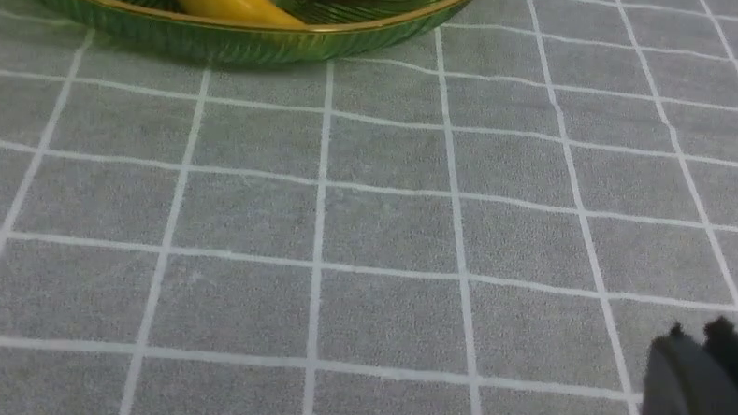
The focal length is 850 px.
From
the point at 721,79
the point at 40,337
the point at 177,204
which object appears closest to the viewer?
the point at 40,337

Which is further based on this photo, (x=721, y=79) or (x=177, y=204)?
(x=721, y=79)

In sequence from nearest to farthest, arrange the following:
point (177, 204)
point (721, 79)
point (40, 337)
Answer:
point (40, 337)
point (177, 204)
point (721, 79)

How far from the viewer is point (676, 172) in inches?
13.30

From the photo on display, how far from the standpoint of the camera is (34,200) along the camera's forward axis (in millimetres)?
279

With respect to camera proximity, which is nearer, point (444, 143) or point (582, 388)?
point (582, 388)

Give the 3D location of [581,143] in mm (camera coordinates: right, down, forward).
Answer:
(86, -26, 344)

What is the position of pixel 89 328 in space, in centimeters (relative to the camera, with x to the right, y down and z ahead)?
(-8.1, 3.5, 24.7)

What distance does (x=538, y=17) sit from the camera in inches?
16.12

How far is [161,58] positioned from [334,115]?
0.075 metres

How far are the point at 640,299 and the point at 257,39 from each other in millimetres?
163

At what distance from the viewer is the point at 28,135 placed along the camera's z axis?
300 millimetres

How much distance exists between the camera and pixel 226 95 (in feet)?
1.088

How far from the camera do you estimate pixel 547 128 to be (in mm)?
347

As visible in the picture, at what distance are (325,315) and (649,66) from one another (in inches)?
8.48

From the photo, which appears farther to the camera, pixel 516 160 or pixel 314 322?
pixel 516 160

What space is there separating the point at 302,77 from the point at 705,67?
19.2 centimetres

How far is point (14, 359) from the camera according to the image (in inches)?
9.30

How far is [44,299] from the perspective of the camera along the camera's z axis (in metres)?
0.252

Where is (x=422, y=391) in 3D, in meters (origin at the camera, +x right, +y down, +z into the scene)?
(0.016, 0.054, 0.249)

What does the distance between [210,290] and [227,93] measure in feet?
0.324

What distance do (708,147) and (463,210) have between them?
0.394ft

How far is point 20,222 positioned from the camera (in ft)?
0.890
